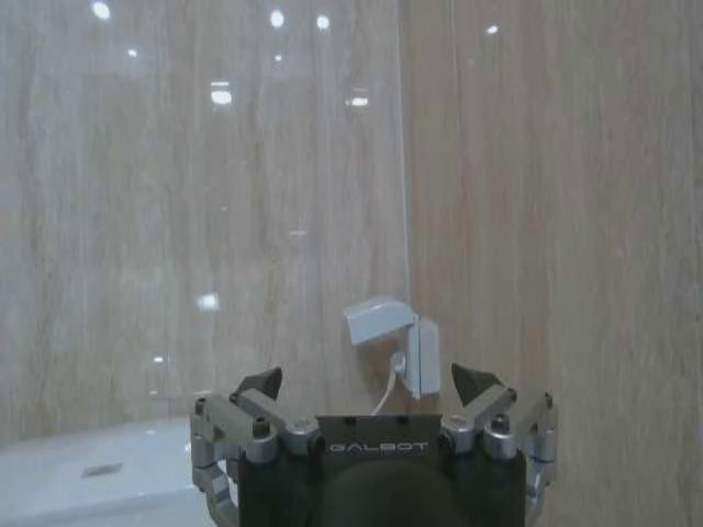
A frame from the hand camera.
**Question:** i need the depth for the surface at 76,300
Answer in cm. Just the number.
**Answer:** 64.5

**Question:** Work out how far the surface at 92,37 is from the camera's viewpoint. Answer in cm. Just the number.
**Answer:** 67.0

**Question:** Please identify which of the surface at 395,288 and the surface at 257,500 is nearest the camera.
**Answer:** surface at 257,500

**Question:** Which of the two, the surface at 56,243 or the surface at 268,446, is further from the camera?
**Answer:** surface at 56,243

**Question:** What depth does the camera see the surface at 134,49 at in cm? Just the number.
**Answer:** 67.7

